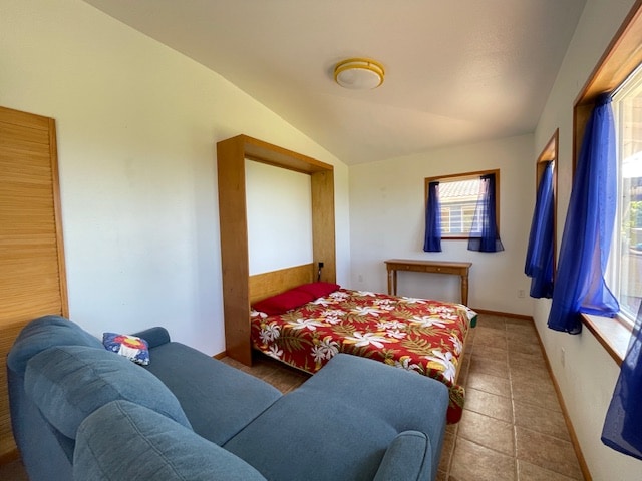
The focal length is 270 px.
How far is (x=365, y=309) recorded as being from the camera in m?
2.80

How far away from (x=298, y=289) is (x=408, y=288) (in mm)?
1993

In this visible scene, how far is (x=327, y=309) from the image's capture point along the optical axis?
2.84 m

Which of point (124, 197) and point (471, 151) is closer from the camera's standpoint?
point (124, 197)

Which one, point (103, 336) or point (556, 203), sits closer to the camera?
point (103, 336)

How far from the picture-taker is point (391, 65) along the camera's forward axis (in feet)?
7.08

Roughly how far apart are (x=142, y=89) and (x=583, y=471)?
12.3 feet

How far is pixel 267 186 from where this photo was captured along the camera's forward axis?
3277 mm

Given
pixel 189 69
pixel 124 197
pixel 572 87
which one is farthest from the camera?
pixel 189 69

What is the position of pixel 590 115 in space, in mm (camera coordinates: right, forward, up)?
(1535, 1534, 712)

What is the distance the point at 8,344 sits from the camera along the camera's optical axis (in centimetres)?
156

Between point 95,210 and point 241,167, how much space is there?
1.12 metres

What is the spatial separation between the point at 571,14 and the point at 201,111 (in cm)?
275

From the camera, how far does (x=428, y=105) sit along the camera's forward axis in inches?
108

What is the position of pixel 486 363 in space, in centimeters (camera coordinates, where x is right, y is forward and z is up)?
(152, 249, -114)

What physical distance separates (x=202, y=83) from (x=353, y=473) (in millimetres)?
3027

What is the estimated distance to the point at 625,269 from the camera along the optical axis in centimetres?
137

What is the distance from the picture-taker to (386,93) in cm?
259

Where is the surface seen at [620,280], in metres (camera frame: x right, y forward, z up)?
(1.59, 1.43, -0.21)

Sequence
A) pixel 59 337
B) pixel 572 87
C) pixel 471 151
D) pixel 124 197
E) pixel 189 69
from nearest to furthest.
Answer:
1. pixel 59 337
2. pixel 572 87
3. pixel 124 197
4. pixel 189 69
5. pixel 471 151

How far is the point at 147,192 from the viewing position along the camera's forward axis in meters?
2.19

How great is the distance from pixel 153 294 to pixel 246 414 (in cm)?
147

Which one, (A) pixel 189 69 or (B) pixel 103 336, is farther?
(A) pixel 189 69
